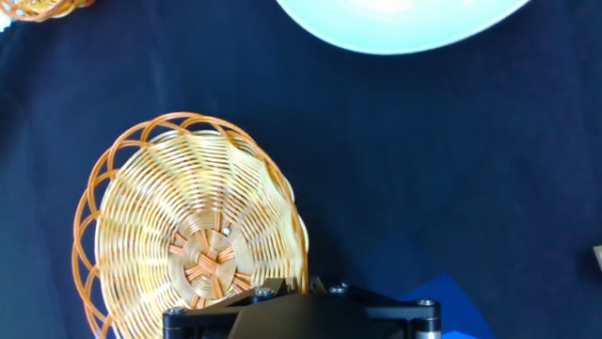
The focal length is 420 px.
**Which is closer: pixel (22, 15), pixel (360, 28)?
1) pixel (360, 28) 2) pixel (22, 15)**
1

**Can you tell me which is farther away, pixel (64, 206) or pixel (530, 229)?
1) pixel (64, 206) 2) pixel (530, 229)**
1

**i need the depth for pixel (227, 157)
1) 12.6 cm 2) 27.6 cm**
2

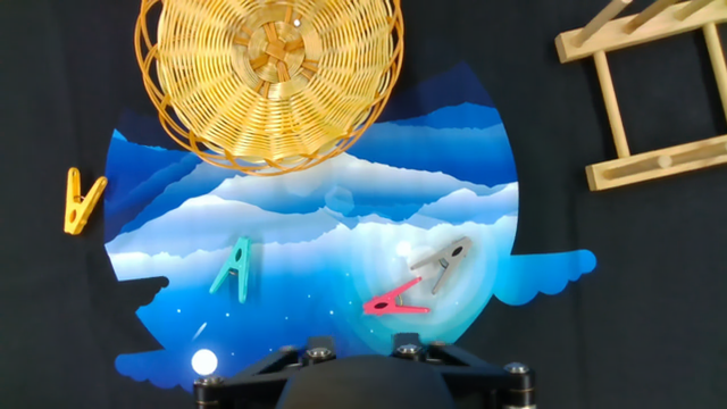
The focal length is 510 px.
**i need the depth for pixel (15, 365)
1) 45.9 cm 2) 14.1 cm 3) 25.4 cm**
1

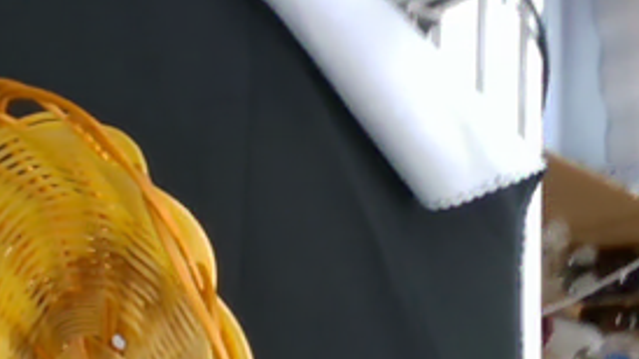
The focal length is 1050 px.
**i need the depth for pixel (479, 241)
1) 66.7 cm 2) 107.0 cm**
1

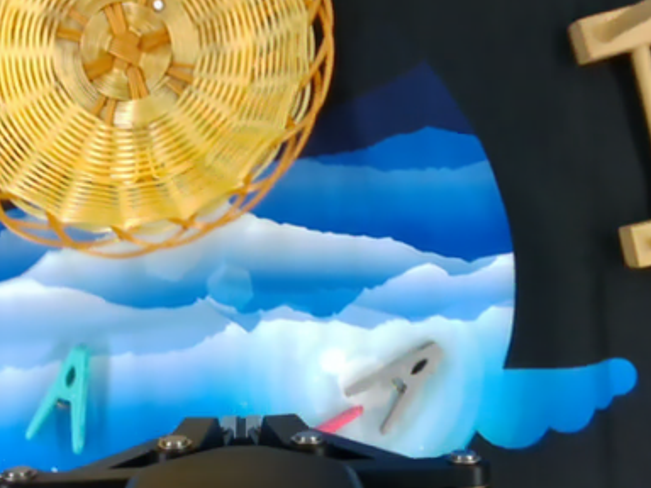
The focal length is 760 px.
**i need the depth for pixel (411, 83)
1) 78.2 cm 2) 42.3 cm 3) 144.6 cm 4) 22.9 cm**
2

